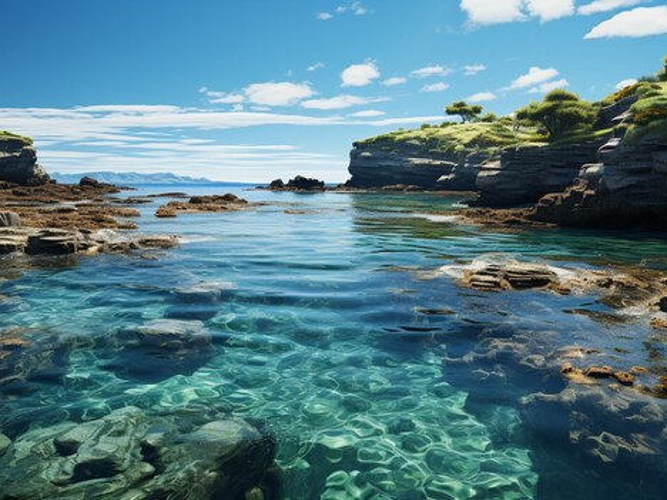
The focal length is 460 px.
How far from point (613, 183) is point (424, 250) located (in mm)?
16066

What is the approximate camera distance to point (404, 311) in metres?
12.5

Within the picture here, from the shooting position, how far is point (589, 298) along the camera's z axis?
13.9 meters

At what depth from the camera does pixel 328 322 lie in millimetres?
11674

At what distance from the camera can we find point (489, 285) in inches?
590

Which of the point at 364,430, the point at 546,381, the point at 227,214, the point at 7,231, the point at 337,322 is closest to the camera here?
the point at 364,430

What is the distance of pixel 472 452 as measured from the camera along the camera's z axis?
20.8ft

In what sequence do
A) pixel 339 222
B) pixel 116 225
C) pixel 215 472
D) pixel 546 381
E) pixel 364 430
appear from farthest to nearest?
pixel 339 222 > pixel 116 225 > pixel 546 381 > pixel 364 430 > pixel 215 472

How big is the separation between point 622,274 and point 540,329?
7.98m

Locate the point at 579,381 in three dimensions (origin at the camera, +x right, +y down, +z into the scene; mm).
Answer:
(4199, 2248, 8163)

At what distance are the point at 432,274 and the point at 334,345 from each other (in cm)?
801

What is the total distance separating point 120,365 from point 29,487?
377cm

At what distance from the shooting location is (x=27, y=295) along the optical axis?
13.1 m

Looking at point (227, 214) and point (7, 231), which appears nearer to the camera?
point (7, 231)

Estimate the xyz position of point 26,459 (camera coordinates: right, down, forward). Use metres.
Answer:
(-3.81, 2.60, 5.53)

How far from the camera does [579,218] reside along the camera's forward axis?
112 ft

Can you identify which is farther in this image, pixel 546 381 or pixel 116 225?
pixel 116 225

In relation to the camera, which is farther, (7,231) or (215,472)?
(7,231)

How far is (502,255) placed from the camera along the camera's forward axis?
2154 centimetres

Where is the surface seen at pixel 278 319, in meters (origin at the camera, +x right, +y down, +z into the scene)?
(-1.43, 1.80, 11.85)

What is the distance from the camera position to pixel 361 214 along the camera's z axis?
47.1 m

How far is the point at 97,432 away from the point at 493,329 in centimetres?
846

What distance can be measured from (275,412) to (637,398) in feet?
18.8
